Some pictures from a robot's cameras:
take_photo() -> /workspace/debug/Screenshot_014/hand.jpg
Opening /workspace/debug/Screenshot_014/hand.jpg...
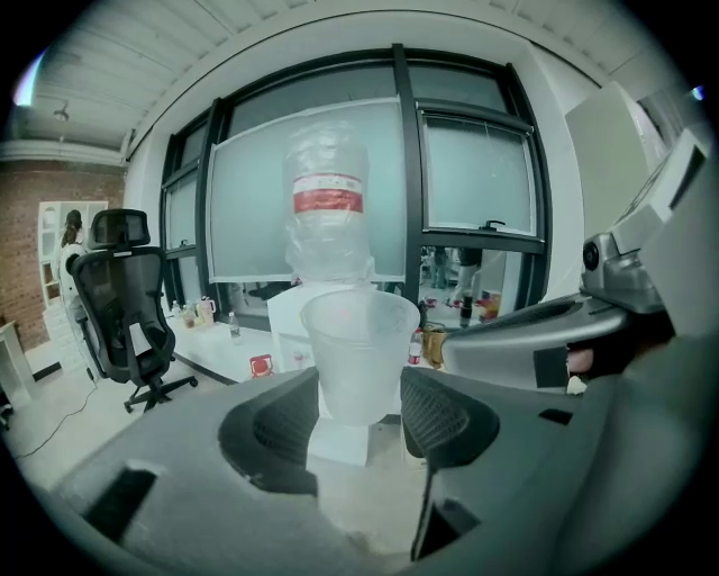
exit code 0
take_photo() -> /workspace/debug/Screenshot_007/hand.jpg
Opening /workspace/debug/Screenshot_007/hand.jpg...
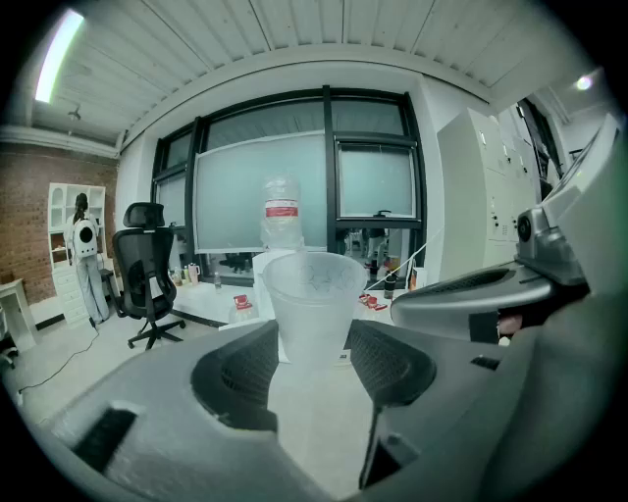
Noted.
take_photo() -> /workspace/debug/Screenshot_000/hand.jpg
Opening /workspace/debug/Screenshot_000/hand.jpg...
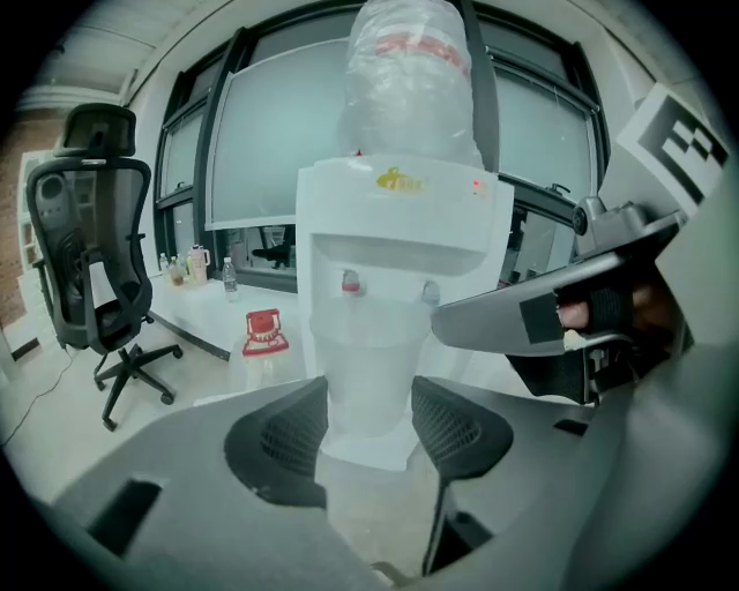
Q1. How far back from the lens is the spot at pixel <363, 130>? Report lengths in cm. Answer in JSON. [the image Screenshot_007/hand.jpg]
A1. {"answer_cm": 125.8}

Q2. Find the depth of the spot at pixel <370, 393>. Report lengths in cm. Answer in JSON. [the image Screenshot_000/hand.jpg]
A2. {"answer_cm": 8.3}

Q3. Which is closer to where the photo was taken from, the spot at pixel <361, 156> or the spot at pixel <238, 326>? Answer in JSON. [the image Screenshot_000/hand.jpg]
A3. {"answer": "spot at pixel <361, 156>"}

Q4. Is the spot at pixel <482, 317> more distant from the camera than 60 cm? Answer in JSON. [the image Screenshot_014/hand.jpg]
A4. {"answer": true}

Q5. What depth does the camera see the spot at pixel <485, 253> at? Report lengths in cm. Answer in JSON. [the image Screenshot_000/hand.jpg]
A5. {"answer_cm": 20.1}

